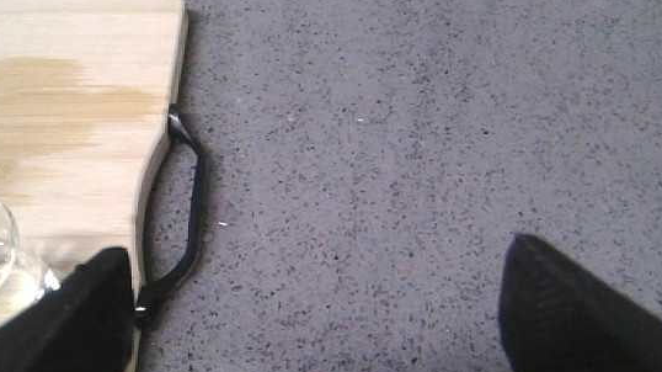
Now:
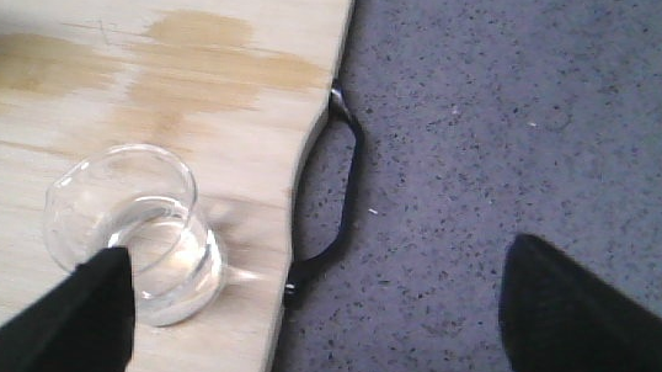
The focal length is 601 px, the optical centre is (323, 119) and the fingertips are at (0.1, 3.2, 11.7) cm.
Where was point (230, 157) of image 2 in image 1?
[69, 195]
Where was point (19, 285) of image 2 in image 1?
out of view
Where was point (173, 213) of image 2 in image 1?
[13, 261]
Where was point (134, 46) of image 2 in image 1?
out of view
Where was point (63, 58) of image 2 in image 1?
out of view
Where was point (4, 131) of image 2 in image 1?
out of view
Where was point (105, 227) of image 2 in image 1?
out of view
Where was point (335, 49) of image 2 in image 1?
[168, 76]
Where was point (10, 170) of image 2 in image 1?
out of view
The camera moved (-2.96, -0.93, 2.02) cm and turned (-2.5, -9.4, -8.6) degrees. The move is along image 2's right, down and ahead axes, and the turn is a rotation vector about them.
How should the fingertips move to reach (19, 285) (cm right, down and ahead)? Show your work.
Same point in image 1: out of view, so can't triangulate
Estimated depth ≈ 24.1 cm
Right of the camera ≈ -12.1 cm
Down from the camera ≈ 6.5 cm
Offset = (right, down, depth) − fingertips = (-12.1, 6.5, 24.1) − (0.1, 3.2, 11.7) = (-12.2, 3.3, 12.4) cm
Would closing now pinch that exact spot? no
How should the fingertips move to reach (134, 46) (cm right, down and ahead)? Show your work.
Same point in image 1: out of view, so can't triangulate
Estimated depth ≈ 31.2 cm
Right of the camera = (x − centre x) × depth ÷ focal length = (134 − 323) × 31.2 ÷ 601 = -9.8 cm
Down from the camera = (y − centre y) × depth ÷ focal length = (46 − 119) × 31.2 ÷ 601 = -3.8 cm
Offset = (right, down, depth) − fingertips = (-9.8, -3.8, 31.2) − (0.1, 3.2, 11.7) = (-9.9, -7.0, 19.5) cm
Would closing now pinch that exact spot? no
